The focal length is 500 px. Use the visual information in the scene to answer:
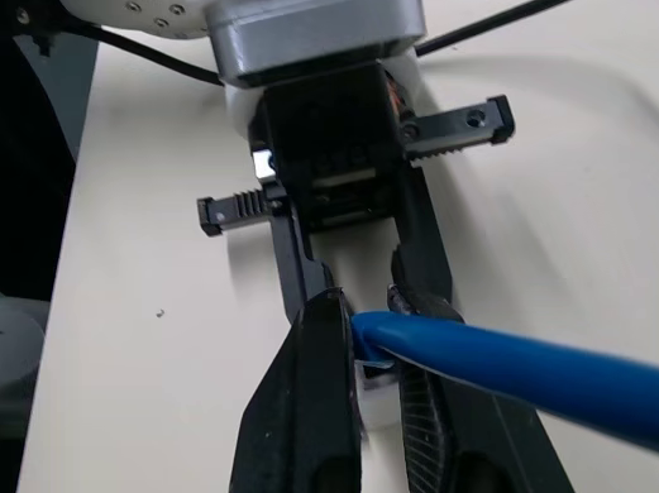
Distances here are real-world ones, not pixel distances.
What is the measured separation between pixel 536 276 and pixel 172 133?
171 millimetres

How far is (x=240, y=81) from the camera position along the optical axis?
100 mm

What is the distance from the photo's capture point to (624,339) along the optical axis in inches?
6.75

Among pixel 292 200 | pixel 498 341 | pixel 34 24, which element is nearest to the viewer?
pixel 498 341

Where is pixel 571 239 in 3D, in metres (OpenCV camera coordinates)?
(0.093, -0.003, 0.193)

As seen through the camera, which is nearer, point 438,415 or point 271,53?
point 438,415

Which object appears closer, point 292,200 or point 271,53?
point 271,53

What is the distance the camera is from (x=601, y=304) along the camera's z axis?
0.586 ft

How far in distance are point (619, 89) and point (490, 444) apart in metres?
0.22

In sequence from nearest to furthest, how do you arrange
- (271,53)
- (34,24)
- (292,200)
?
(271,53) → (292,200) → (34,24)

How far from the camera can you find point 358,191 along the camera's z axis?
6.16 inches

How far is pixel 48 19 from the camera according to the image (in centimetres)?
20.5

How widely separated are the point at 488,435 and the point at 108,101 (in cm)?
25.1

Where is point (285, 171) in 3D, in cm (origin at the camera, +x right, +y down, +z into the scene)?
(-1.2, -2.1, 13.9)

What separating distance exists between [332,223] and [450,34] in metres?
0.12

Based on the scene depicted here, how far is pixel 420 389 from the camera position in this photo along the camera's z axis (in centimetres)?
7.1

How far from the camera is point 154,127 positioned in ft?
0.78

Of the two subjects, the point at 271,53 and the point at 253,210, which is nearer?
the point at 271,53

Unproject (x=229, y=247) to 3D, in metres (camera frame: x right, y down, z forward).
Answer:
(-0.039, 0.000, 0.196)

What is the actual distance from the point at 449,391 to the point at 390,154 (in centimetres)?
8.7

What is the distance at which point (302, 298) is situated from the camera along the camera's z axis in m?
0.14

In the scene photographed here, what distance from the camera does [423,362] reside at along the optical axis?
6.6 centimetres
